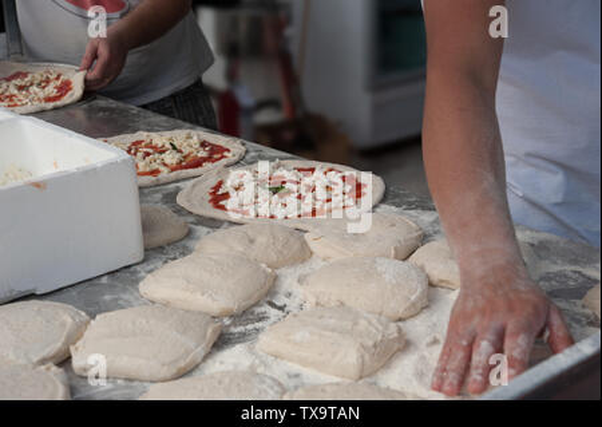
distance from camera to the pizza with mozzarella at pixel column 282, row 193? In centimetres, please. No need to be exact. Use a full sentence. The estimated depth of the pizza with mozzarella at pixel column 282, row 193 from the camera is 153 cm.
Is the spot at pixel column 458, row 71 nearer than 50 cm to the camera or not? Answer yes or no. No.
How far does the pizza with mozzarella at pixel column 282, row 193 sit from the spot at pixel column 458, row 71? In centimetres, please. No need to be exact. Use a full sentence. The distance from the spot at pixel column 458, row 71 to the pizza with mozzarella at pixel column 282, row 193 is 41 cm.
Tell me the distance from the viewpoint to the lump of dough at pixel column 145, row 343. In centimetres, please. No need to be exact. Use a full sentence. The lump of dough at pixel column 145, row 343 has a depth from the camera of 112 cm.
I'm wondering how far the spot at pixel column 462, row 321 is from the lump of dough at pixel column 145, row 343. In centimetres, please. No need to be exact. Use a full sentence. Measured point to point, the lump of dough at pixel column 145, row 343 and the spot at pixel column 462, row 321 are 31 cm apart.
